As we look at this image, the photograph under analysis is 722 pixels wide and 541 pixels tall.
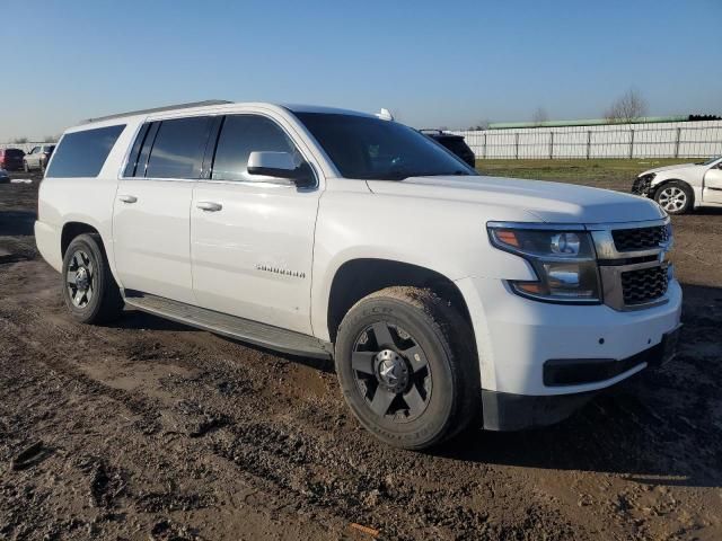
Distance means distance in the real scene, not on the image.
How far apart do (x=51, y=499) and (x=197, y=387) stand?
145 centimetres

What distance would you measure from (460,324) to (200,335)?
3077mm

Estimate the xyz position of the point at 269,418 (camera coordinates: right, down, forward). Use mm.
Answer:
(-557, 899, 3791)

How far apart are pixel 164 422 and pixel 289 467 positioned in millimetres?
952

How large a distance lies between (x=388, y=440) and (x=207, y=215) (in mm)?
2002

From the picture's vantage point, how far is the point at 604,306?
300cm

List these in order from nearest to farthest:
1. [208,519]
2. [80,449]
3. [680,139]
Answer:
[208,519]
[80,449]
[680,139]

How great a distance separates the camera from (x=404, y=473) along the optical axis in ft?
10.4

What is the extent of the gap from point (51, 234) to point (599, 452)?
5335 mm

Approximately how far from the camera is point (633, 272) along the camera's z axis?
3.17m

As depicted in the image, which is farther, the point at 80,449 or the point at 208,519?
the point at 80,449

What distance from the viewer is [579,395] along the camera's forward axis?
3.02 metres

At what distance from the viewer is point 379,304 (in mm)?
3348

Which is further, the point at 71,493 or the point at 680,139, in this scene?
the point at 680,139

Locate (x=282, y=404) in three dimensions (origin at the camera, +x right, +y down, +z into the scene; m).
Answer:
(-0.50, 0.86, 4.02)

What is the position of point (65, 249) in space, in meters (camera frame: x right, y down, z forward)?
(-2.85, -0.20, 6.05)

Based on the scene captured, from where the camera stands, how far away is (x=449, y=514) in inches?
111

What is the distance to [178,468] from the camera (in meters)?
3.19

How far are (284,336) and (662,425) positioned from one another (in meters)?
2.33

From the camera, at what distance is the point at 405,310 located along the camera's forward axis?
323cm

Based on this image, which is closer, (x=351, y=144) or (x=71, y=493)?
(x=71, y=493)

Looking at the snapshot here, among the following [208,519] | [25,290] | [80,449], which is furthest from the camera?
[25,290]

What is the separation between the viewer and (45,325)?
5.81 m
